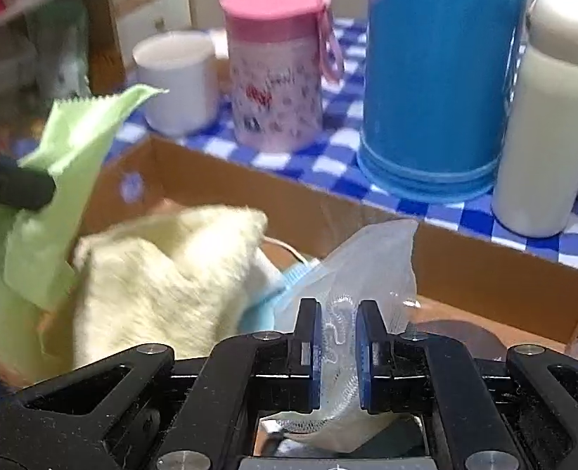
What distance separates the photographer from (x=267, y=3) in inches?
16.55

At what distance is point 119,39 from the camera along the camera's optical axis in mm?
1075

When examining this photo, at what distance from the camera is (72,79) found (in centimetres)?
109.7

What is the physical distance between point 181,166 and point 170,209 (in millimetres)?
45

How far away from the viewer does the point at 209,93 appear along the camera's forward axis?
500 millimetres

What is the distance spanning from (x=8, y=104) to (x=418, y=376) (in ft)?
3.930

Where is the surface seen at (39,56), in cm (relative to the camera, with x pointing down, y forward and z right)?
(-39.1, 105.9, -58.2)

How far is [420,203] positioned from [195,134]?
0.238 meters

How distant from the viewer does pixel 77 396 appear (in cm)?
8.0

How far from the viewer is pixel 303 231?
14.48 inches

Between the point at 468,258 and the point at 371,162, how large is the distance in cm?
16.3

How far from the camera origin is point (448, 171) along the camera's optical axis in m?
0.409

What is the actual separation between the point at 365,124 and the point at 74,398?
0.404m

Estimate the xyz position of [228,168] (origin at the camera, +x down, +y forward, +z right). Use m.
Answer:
(-0.047, 0.371, -0.043)

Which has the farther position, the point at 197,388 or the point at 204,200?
the point at 204,200

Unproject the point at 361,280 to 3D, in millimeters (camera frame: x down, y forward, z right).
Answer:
(13, 148, 20)

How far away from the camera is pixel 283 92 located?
448 millimetres

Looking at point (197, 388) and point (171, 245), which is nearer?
point (197, 388)

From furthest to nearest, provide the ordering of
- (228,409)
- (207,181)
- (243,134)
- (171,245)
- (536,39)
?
(243,134)
(207,181)
(536,39)
(171,245)
(228,409)

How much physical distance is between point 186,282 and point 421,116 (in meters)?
0.230

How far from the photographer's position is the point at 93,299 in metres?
0.254

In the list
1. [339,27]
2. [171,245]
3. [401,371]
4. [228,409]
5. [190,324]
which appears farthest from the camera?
[339,27]

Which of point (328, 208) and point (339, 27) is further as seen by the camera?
point (339, 27)
